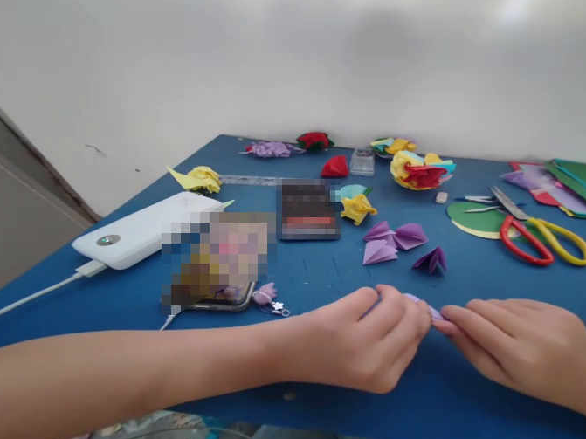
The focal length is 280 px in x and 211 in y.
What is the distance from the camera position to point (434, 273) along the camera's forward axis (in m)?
0.286

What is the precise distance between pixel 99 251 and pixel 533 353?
14.86 inches

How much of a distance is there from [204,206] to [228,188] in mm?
105

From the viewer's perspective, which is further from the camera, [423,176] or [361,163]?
[361,163]

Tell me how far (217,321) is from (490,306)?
222 mm

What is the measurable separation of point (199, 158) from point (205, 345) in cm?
47.3

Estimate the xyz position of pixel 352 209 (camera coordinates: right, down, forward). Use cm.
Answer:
(8.0, -1.7, 36.1)

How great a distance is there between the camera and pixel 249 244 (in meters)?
0.329

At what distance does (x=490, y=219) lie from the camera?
36.9 centimetres

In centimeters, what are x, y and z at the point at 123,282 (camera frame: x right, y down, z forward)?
(-15.9, 8.0, 28.3)

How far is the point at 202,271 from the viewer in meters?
0.290

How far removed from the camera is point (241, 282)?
27.7 cm

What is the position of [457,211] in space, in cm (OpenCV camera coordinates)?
(24.8, -1.7, 39.1)

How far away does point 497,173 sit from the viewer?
49.8 cm

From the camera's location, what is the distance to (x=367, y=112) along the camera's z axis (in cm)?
60.3

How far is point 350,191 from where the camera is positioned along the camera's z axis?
1.280 ft

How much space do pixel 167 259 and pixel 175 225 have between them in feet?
0.166

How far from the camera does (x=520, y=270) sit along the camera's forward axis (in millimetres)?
290

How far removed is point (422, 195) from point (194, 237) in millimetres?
344
